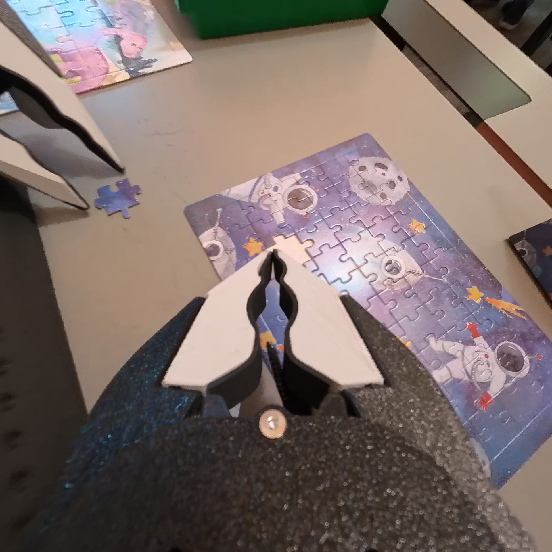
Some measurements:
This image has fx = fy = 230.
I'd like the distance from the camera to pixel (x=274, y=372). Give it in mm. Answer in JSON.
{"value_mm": 171}

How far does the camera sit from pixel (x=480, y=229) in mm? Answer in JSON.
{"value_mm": 229}

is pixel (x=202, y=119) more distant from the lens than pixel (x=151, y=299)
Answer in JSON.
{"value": true}

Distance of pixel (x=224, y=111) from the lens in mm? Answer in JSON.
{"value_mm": 250}

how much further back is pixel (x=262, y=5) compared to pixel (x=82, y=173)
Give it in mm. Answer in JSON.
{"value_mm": 62}

